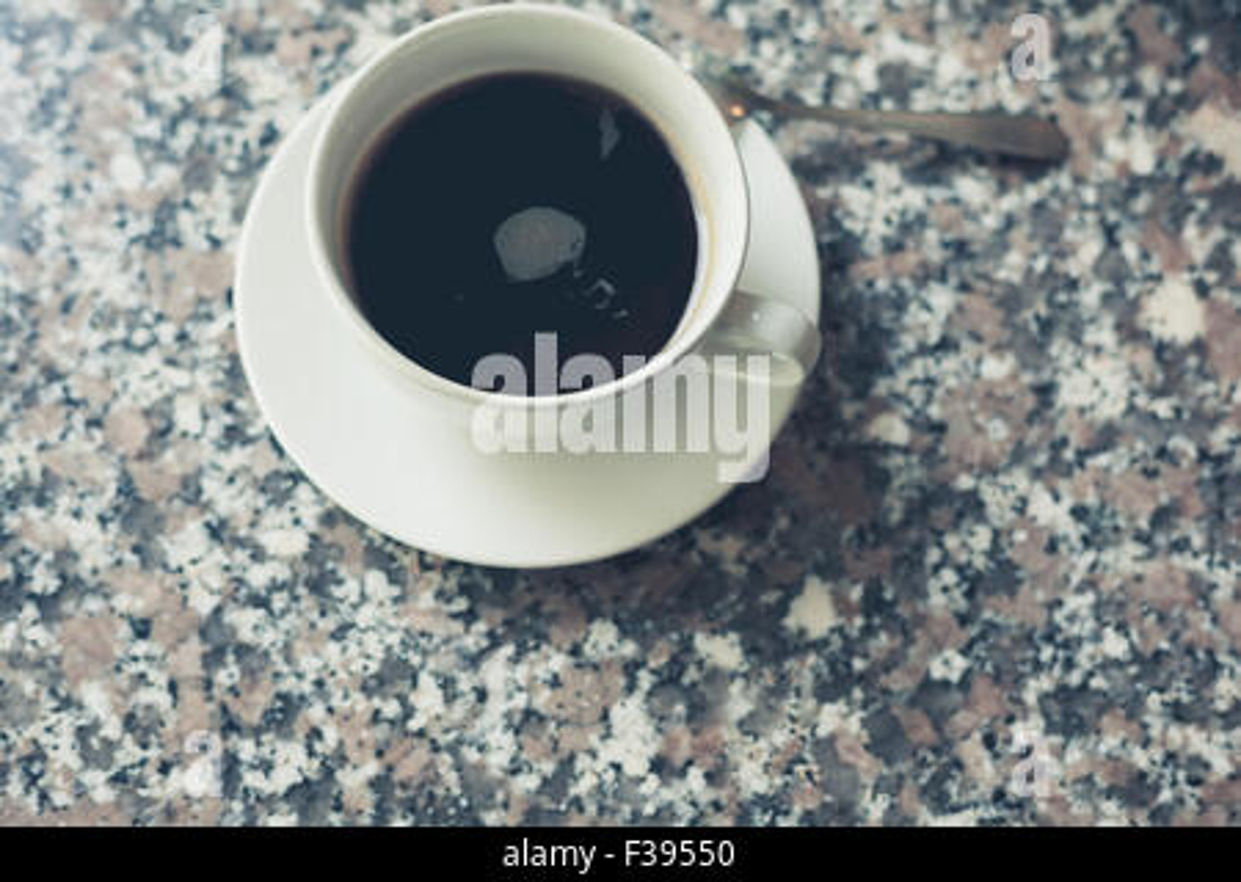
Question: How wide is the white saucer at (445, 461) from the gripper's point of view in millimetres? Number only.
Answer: 126

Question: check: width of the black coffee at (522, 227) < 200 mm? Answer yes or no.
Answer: Yes.

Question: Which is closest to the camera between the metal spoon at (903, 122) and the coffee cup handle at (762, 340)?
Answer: coffee cup handle

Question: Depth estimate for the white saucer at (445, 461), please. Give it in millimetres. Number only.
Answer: 505

